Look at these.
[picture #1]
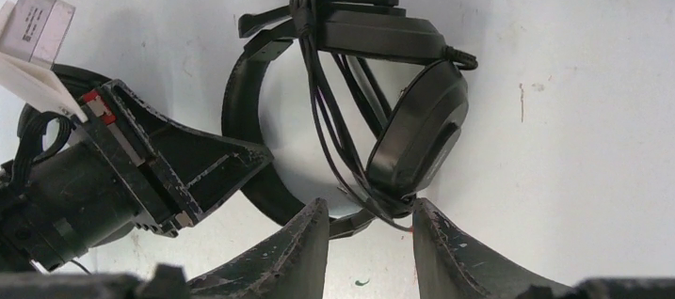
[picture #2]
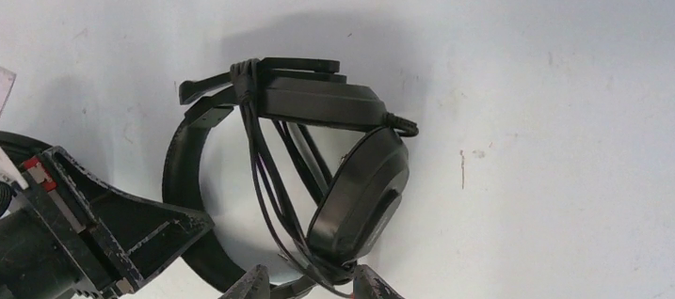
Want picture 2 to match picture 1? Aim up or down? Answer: down
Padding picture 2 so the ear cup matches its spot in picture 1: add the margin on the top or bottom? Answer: bottom
